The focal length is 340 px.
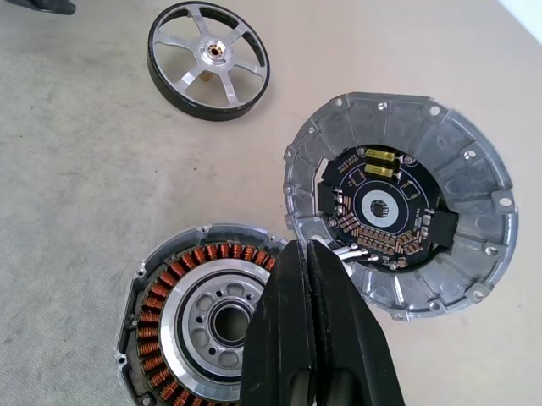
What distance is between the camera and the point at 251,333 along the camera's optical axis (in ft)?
0.216

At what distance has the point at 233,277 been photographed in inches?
5.39

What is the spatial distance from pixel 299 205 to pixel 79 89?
5.47 inches

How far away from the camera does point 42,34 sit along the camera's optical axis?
188 millimetres

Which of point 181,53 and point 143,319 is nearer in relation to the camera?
point 143,319

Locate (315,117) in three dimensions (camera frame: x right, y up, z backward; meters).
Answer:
(0.016, 0.029, -0.111)

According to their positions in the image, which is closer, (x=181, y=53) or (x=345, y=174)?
(x=345, y=174)

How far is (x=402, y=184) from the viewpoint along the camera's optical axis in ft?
0.337

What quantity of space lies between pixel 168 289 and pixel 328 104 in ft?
0.305

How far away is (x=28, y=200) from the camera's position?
0.144 metres

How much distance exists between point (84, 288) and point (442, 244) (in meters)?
0.134

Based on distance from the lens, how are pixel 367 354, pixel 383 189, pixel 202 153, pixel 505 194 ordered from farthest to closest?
pixel 202 153 → pixel 383 189 → pixel 505 194 → pixel 367 354

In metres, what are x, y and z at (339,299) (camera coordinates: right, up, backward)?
(0.016, -0.020, -0.072)

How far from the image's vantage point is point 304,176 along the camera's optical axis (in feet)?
0.404

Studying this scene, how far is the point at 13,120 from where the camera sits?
0.519ft

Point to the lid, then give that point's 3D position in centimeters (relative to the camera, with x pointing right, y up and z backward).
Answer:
(399, 203), at (4.2, 0.0, -10.5)

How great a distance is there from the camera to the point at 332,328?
6.5cm

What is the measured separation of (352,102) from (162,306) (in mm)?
101
